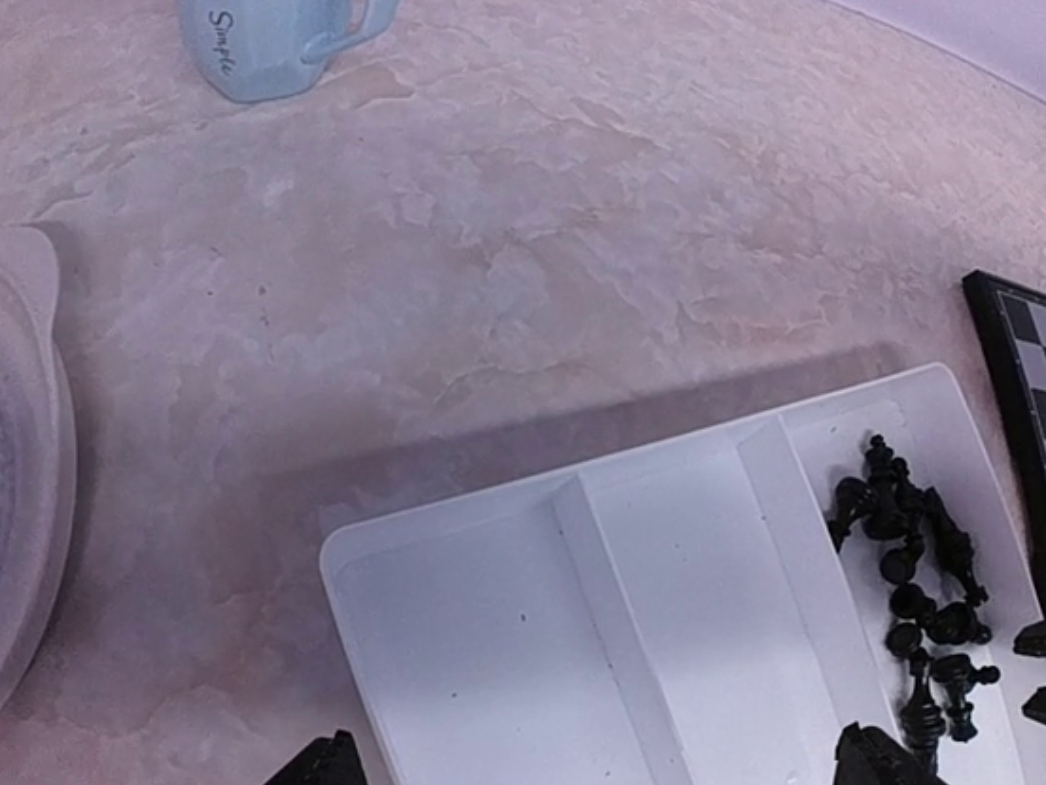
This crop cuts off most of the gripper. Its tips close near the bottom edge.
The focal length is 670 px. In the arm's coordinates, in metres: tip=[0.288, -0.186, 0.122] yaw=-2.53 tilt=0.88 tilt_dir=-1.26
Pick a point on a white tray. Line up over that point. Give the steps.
White tray: at (613, 655)
Where the gripper would land: (475, 732)
Gap right in the image ≈ 0.046 m
Gap up in the image ≈ 0.025 m
Image right, in the arm's axes = (cos(yaw), sin(yaw)) = (cos(-2.53), sin(-2.53)) = (-0.819, -0.574)
Image up, in the arm's axes = (-sin(yaw), cos(yaw)) = (0.574, -0.819)
Move = gap right · image right + gap up · image up = 0.046 · (-0.819, -0.574) + 0.025 · (0.574, -0.819) = (-0.023, -0.047) m
Target = tip + move = (0.288, -0.186) + (-0.023, -0.047) = (0.265, -0.233) m
Length of the move = √((-0.023)² + (-0.047)²) = 0.052 m
Lined up before the move (within 0.02 m)? 0.052 ≥ 0.02, so no
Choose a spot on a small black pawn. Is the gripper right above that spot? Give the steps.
Small black pawn: at (954, 674)
Where the gripper would land: (475, 732)
Gap right in the image ≈ 0.200 m
Gap up in the image ≈ 0.006 m
Image right, in the arm's axes = (cos(yaw), sin(yaw)) = (cos(-2.53), sin(-2.53)) = (-0.819, -0.574)
Image up, in the arm's axes = (-sin(yaw), cos(yaw)) = (0.574, -0.819)
Move = gap right · image right + gap up · image up = 0.200 · (-0.819, -0.574) + 0.006 · (0.574, -0.819) = (-0.160, -0.120) m
Target = tip + move = (0.288, -0.186) + (-0.160, -0.120) = (0.128, -0.306) m
Length of the move = √((-0.160)² + (-0.120)²) = 0.200 m
Lined up (within 0.02 m)? 0.200 ≥ 0.02, so no
